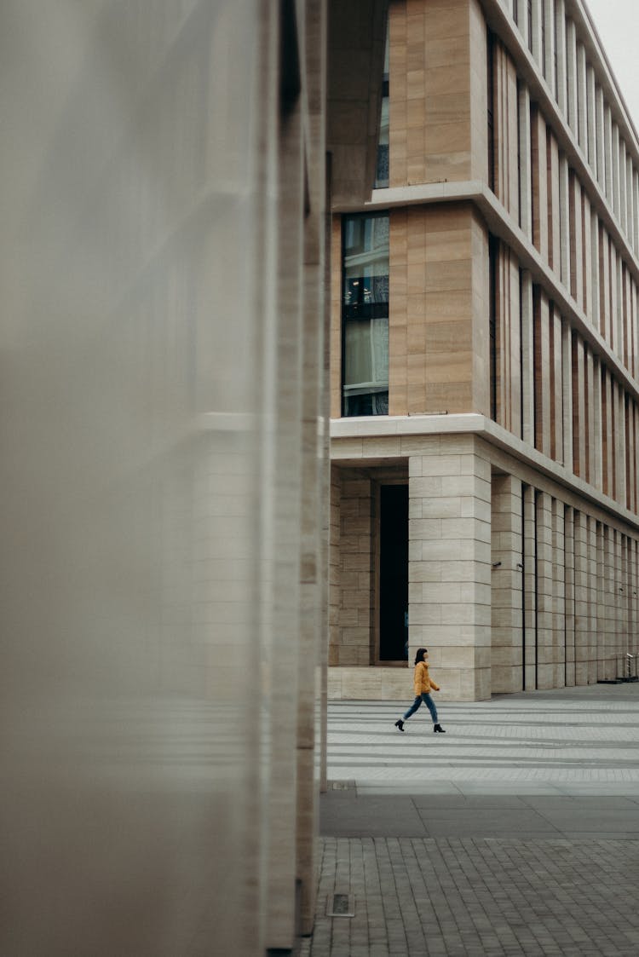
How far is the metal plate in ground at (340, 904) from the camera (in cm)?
718.9
